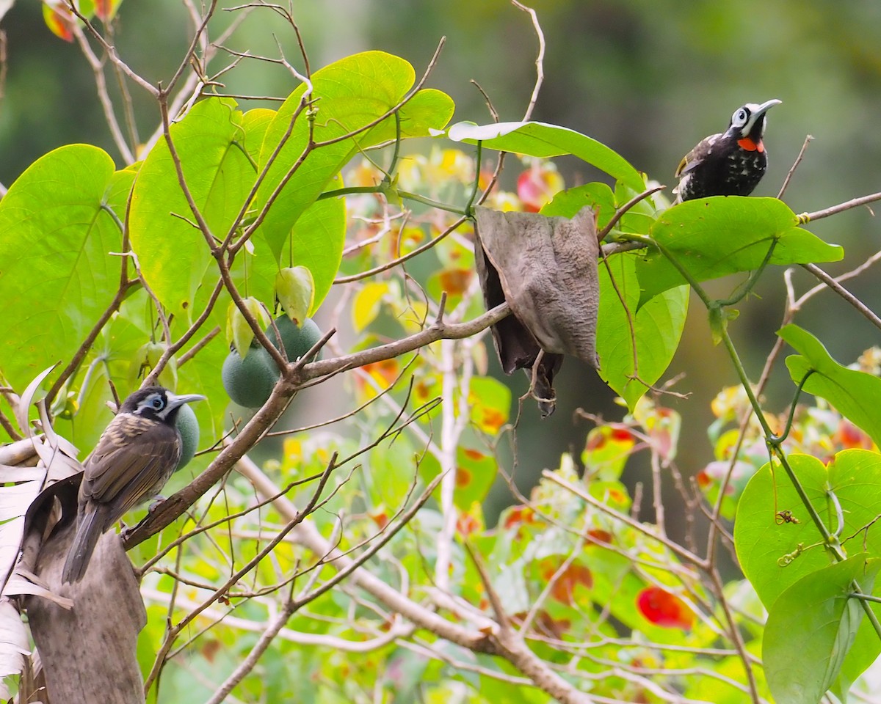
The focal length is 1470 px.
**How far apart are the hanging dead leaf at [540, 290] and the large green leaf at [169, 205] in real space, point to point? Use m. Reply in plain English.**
Roughly 0.326 m.

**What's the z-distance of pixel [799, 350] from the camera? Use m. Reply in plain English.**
1.175 m or so.

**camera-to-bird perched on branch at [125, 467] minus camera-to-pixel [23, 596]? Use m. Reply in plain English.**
Roughly 0.203 m farther from the camera.

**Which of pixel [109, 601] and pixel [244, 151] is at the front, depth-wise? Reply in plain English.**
Pixel [109, 601], it seems.

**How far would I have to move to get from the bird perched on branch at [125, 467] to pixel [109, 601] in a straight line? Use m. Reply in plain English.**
Approximately 0.224 m.

